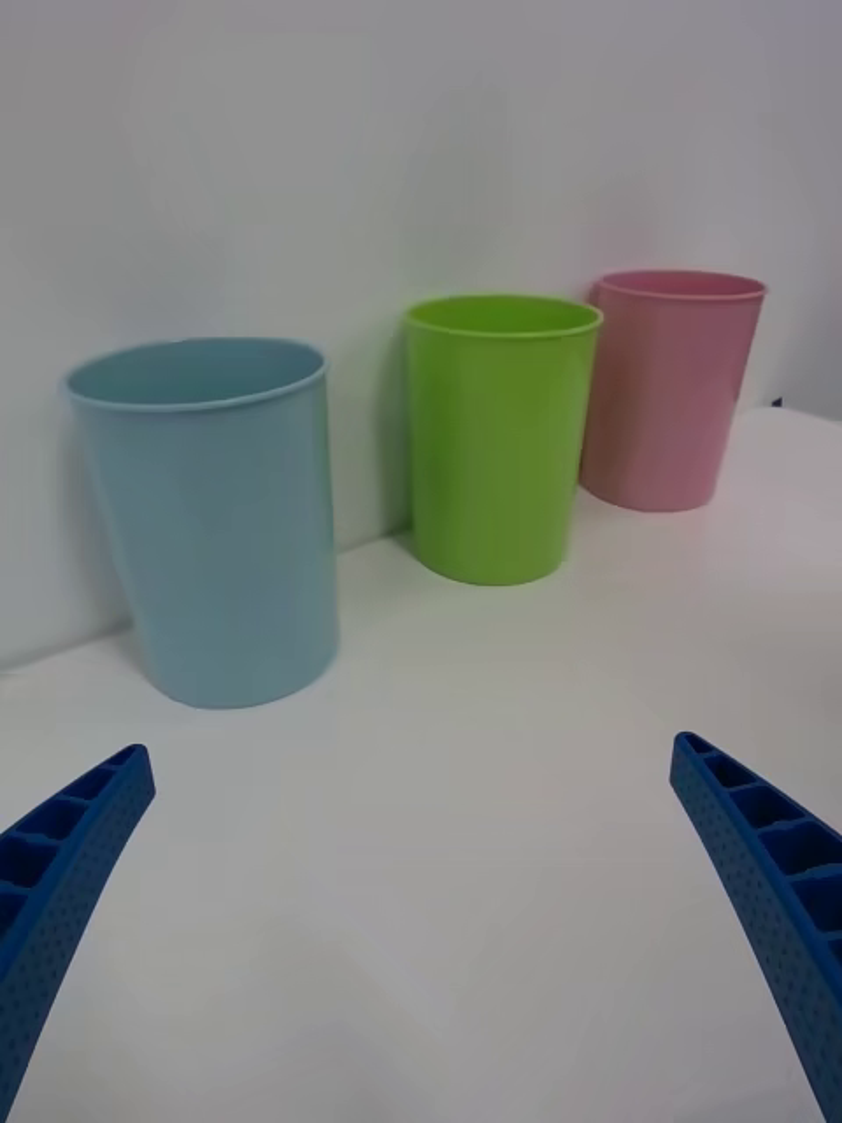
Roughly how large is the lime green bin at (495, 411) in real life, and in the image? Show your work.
Actual size ≈ 25.9 cm
Endpoints: (504, 295), (504, 583)
Size in the image = 583 − 295 = 288 px
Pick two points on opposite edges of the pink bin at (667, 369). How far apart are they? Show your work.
Actual size ≈ 25.6 cm
Endpoints: (662, 509), (682, 270)
Size in the image = √((682 − 662)² + (509 − 270)²) = 240 px
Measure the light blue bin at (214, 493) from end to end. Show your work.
Actual size ≈ 26.2 cm
Endpoints: (194, 341), (211, 706)
Size in the image = √((211 − 194)² + (706 − 341)²) = 365 px
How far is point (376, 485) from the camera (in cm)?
66.9
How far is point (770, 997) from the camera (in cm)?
31.3
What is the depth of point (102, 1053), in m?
0.304
